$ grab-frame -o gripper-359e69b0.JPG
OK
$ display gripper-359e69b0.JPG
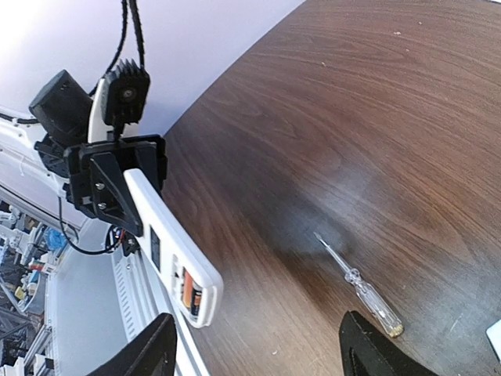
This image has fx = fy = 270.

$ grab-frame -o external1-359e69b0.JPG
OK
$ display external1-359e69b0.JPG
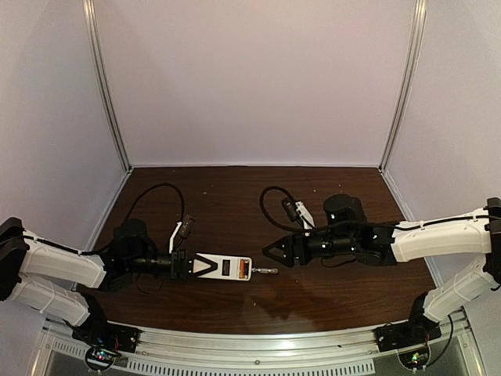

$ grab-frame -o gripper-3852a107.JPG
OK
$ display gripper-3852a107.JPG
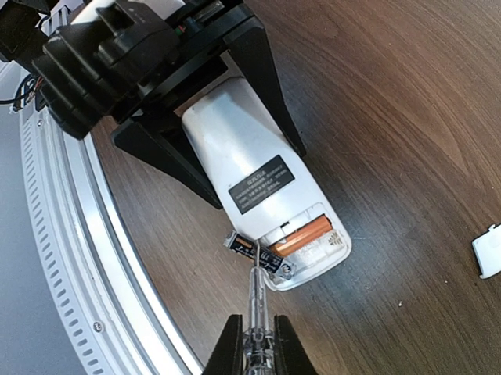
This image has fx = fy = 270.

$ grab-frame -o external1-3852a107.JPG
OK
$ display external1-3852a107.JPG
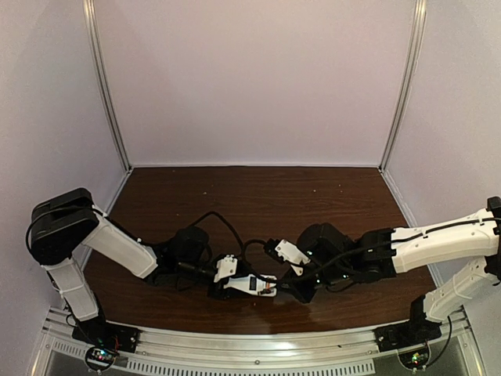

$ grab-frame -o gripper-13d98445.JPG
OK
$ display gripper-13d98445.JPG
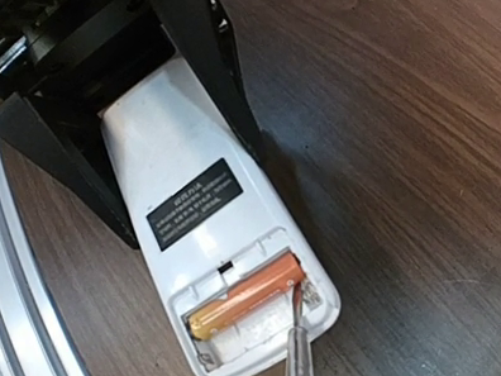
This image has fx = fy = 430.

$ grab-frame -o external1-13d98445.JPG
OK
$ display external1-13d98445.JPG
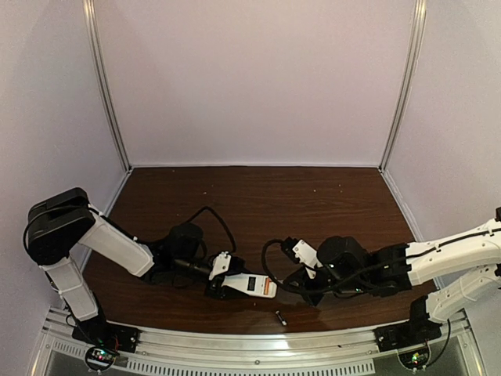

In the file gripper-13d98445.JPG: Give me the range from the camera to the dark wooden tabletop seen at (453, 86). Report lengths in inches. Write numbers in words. Nine inches.
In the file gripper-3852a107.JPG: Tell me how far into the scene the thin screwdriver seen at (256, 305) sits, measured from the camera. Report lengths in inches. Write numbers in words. Four inches.
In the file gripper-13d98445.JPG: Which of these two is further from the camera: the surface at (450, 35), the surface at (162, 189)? The surface at (450, 35).
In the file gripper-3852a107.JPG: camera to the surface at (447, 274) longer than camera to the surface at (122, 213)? No.
